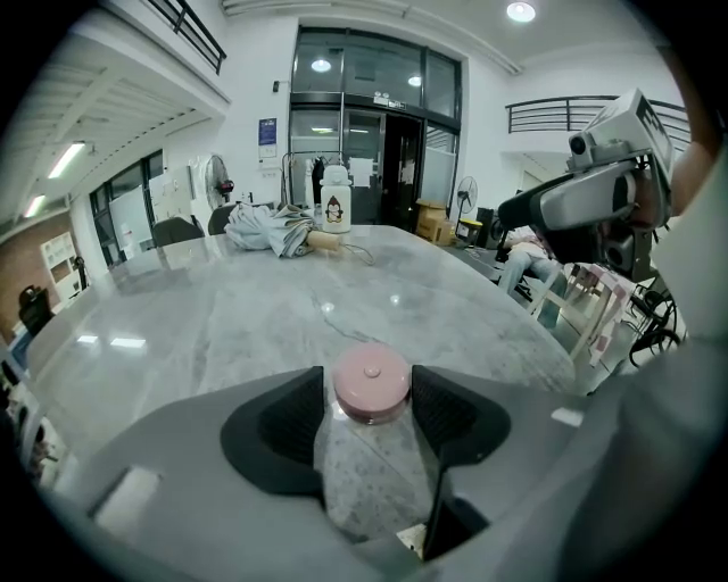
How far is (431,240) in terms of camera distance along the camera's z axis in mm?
3085

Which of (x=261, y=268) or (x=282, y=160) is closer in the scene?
(x=261, y=268)

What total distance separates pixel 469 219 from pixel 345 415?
3946 mm

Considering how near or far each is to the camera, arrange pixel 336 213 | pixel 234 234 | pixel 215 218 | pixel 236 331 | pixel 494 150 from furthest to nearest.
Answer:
1. pixel 494 150
2. pixel 215 218
3. pixel 336 213
4. pixel 234 234
5. pixel 236 331

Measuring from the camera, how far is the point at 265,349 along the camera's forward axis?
0.412ft

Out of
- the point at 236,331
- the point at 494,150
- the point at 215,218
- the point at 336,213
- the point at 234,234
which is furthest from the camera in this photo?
the point at 494,150

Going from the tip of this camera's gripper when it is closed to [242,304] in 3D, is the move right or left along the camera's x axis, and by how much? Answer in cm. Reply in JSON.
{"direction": "left", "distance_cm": 15.4}

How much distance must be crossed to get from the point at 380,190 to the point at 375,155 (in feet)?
2.256

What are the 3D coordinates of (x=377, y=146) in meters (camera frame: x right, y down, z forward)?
(0.198, -2.639, 2.687)

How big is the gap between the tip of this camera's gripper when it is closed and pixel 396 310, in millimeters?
78

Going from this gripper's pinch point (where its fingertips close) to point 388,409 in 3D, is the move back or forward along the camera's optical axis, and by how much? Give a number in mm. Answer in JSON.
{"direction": "back", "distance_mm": 30}

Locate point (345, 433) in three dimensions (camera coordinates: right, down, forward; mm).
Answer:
(-12, 84, 79)

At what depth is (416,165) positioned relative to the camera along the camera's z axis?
3.007 metres

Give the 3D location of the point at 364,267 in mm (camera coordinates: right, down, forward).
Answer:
(-3, -29, 272)

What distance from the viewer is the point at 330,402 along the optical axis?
94mm

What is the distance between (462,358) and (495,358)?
33 millimetres

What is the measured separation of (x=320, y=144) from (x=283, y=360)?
3.553 meters

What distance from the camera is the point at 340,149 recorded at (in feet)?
8.382

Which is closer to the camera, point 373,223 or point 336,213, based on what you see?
point 336,213

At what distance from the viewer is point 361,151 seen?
2.680 meters

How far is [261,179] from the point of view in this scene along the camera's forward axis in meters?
2.242

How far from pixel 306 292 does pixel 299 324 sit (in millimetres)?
57

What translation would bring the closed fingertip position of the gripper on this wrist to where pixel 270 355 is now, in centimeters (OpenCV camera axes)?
(-8.6, 0.3, 1.2)

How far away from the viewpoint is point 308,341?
13.8cm

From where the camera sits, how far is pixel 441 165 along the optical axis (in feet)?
10.340

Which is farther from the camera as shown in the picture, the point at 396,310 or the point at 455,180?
the point at 455,180

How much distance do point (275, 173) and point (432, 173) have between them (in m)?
3.117
